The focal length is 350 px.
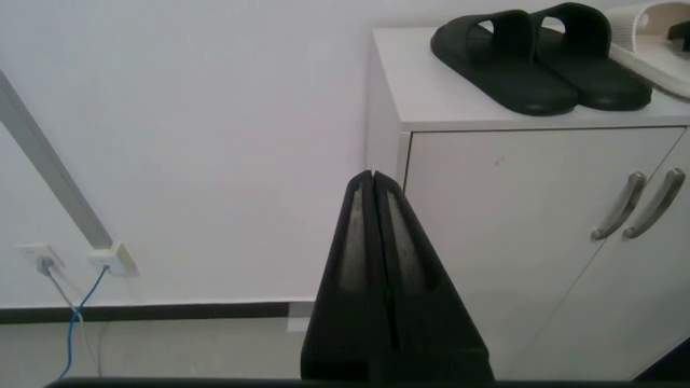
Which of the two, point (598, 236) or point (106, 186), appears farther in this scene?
point (106, 186)

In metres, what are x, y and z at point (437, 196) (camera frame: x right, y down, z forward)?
(0.085, -0.001, 0.313)

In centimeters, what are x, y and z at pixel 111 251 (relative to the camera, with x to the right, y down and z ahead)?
(-46.2, 11.0, 70.8)

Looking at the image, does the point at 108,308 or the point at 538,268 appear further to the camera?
the point at 108,308

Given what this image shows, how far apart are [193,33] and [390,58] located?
0.279m

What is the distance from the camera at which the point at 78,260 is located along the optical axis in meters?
0.745

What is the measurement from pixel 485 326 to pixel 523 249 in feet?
0.554

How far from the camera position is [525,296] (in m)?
0.445

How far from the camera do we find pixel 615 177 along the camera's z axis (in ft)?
1.043

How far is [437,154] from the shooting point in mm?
283

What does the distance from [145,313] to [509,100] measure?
0.924 meters

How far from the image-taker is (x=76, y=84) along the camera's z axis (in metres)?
0.506

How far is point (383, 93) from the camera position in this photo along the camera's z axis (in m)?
0.354

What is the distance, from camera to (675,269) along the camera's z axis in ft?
1.392

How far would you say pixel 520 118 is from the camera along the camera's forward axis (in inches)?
10.76

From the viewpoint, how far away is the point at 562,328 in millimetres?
513

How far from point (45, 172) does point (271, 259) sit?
421 millimetres

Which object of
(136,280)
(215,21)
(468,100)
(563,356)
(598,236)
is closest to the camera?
(468,100)

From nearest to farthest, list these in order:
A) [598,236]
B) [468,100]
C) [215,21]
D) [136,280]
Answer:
[468,100] → [598,236] → [215,21] → [136,280]

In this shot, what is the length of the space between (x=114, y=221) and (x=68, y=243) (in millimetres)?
130

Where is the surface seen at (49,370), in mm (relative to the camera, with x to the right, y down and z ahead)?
(-677, 402, 814)

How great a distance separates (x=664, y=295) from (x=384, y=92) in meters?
0.469

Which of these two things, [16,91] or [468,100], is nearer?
[468,100]
